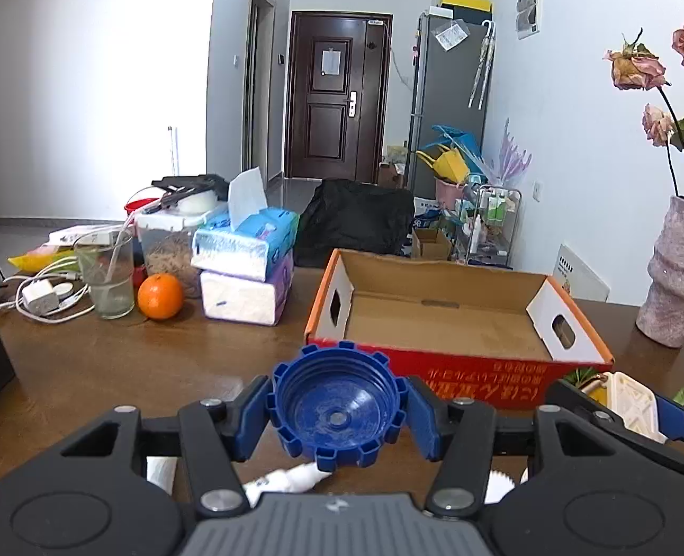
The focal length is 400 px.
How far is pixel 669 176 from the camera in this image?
0.756m

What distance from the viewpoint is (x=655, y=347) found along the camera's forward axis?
0.488 metres

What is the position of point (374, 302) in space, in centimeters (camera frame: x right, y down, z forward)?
(4.6, 3.4, 55.9)

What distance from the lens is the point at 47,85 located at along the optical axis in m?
2.303

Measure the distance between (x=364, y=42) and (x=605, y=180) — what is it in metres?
3.703

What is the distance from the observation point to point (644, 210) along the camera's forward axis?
88.3 cm

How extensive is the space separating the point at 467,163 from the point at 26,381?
2524mm

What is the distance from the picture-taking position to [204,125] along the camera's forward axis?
2.419 metres

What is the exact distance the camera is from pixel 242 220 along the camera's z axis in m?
0.468

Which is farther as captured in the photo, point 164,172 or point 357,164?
point 357,164

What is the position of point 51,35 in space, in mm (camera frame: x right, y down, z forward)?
(-2373, -2016, 2112)

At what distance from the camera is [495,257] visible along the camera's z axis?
6.451 ft

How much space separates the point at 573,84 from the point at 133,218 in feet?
5.408

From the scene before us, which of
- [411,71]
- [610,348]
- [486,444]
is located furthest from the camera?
[411,71]

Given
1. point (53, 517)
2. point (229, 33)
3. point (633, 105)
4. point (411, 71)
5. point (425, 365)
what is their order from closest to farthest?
point (53, 517) < point (425, 365) < point (633, 105) < point (229, 33) < point (411, 71)

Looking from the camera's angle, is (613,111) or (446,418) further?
(613,111)

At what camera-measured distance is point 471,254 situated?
1.987 m

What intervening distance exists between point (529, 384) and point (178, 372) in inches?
14.27

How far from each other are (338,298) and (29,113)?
3.617 metres

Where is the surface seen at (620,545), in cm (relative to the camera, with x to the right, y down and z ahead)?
(4.3, 4.0, 3.8)

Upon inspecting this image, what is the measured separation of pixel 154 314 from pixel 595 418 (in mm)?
474

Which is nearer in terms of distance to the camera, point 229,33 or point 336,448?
point 336,448

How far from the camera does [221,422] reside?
3.91 inches
